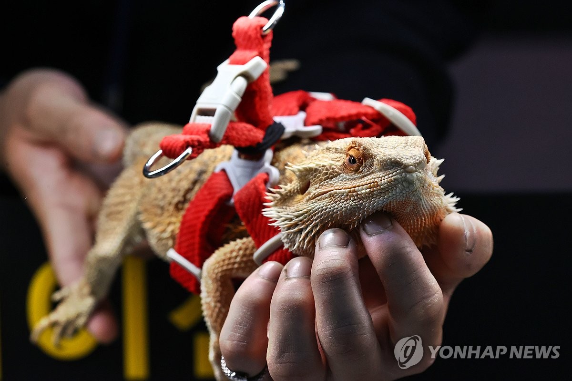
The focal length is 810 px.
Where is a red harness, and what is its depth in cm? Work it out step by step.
Pixel: (248, 135)
Edge pixels: (172, 275), (305, 92)
Apparent span = √((305 - 172)² + (275 - 92)²) = 226 px
True span ≈ 9.6 cm
Depth = focal length · true span / apparent span = 810 · 9.6 / 226 = 34.4 cm
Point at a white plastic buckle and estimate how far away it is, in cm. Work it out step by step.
Pixel: (225, 95)
Edge pixels: (205, 122), (257, 56)
Apparent span = √((257 - 205)² + (122 - 56)²) = 84 px
True span ≈ 3.3 cm
Depth = focal length · true span / apparent span = 810 · 3.3 / 84 = 31.8 cm
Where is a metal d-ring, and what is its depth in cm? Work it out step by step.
Pixel: (166, 167)
Edge pixels: (143, 172), (192, 152)
Apparent span = √((192 - 143)² + (172 - 152)²) = 53 px
True span ≈ 2.0 cm
Depth = focal length · true span / apparent span = 810 · 2.0 / 53 = 30.6 cm
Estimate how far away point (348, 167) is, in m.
0.30
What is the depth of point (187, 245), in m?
0.37
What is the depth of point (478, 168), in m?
0.36
